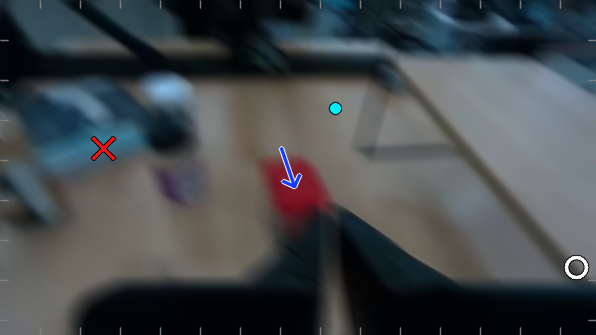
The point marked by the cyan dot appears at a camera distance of 0.53 m.
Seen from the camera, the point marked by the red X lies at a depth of 0.39 m.
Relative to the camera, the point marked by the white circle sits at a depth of 0.16 m.
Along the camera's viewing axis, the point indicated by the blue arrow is 0.27 m out.
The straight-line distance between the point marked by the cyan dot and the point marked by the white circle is 0.41 m.
